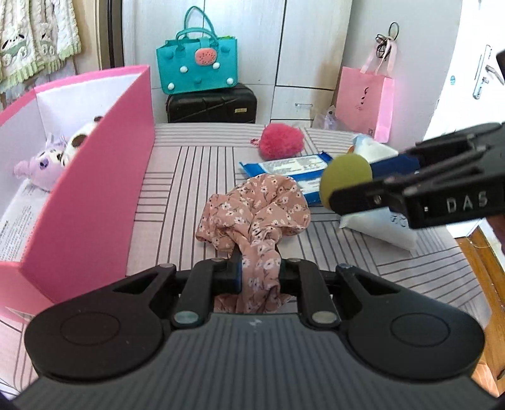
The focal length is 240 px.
(1) If the white wipes packet at 386,225 is to end up where the pink floral fabric scrunchie is now, must it go left or right in the camera view?
Solution: left
(2) Would the horizontal pixel coordinate of the centre be larger than that of the white wipes packet at 386,225?
Solution: no
(3) Sorting by position in the frame with the highest in the image listed first, which of the white wipes packet at 386,225 or the fuzzy pink pompom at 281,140 comes first?
Solution: the fuzzy pink pompom
